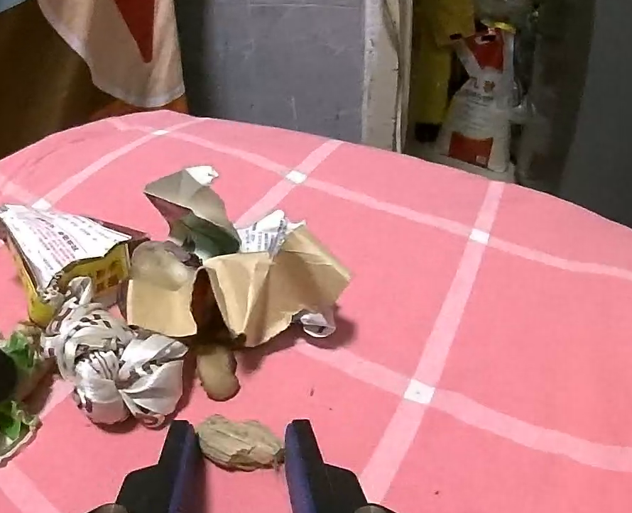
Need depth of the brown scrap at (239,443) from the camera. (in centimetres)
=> I'd say 10.9 cm.
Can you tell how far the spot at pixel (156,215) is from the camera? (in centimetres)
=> Looks like 21.2 cm.
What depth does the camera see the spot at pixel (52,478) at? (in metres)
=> Around 0.099 m.
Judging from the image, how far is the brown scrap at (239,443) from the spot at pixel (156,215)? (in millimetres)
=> About 139 mm apart.
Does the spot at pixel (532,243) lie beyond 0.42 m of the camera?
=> no
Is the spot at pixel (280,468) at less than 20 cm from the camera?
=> yes
